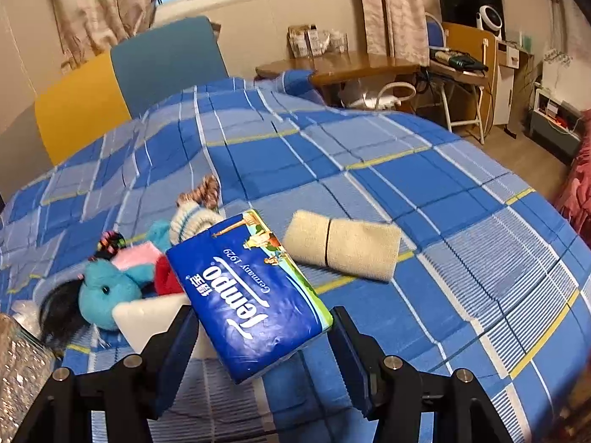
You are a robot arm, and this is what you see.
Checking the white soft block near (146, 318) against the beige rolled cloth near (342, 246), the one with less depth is the white soft block.
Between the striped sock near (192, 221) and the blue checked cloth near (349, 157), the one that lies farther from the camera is the blue checked cloth.
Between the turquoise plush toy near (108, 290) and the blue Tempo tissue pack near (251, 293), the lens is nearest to the blue Tempo tissue pack.
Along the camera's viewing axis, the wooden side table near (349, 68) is sixty-nine centimetres out.
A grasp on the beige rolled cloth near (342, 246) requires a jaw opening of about five centimetres.
